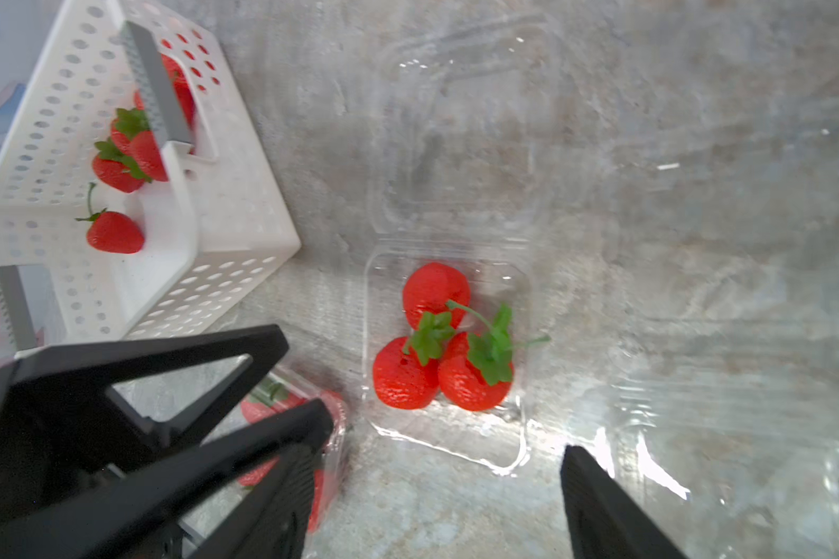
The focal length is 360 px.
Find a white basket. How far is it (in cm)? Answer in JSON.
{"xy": [213, 221], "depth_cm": 20.7}
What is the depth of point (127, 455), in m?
0.135
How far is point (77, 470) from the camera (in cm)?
12.7
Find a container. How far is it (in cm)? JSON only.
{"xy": [463, 86], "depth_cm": 21.0}
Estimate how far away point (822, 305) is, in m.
0.147
